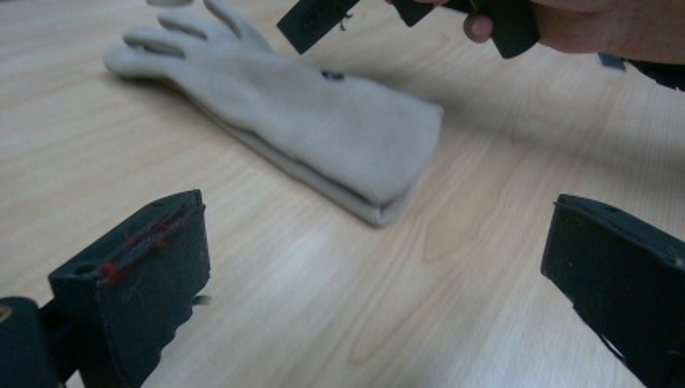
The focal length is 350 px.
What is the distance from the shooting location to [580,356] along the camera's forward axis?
0.14 m

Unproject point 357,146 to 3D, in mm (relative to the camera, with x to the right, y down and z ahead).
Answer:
(9, -27, 201)

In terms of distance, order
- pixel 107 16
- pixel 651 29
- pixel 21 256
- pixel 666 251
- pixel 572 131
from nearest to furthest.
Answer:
pixel 666 251 < pixel 21 256 < pixel 651 29 < pixel 572 131 < pixel 107 16

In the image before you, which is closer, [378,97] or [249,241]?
[249,241]

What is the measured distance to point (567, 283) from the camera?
8.2 cm

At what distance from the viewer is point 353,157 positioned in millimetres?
196

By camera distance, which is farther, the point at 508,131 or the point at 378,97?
the point at 508,131

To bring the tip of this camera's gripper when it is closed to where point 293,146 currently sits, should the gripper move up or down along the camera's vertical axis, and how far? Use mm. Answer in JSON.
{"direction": "up", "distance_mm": 35}

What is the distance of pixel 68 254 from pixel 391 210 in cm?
15.0

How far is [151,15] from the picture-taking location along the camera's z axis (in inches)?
13.93

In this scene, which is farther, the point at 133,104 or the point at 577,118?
the point at 577,118

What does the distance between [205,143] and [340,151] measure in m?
0.08

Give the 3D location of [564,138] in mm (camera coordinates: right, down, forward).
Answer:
(160, -41, 252)

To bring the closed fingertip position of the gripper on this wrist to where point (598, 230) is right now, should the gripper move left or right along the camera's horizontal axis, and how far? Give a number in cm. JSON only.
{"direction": "right", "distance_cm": 4.4}

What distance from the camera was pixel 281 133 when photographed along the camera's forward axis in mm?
206

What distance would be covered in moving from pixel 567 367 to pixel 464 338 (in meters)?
0.04

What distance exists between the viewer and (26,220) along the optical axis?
0.16 metres

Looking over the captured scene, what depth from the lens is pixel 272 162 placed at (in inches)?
8.08

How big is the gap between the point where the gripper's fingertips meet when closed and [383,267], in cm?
5.4

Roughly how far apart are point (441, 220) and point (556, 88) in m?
0.22

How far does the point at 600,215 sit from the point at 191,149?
0.656 ft

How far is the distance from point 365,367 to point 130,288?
3.69 inches

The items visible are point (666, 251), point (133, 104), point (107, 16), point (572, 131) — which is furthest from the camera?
point (107, 16)

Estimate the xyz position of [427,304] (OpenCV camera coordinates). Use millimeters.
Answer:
(36, 47, 148)

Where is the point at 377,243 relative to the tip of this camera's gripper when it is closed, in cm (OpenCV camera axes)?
(0.7, 1.6, 5.6)

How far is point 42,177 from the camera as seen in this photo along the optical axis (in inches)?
7.18

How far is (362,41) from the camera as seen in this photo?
34.7 cm
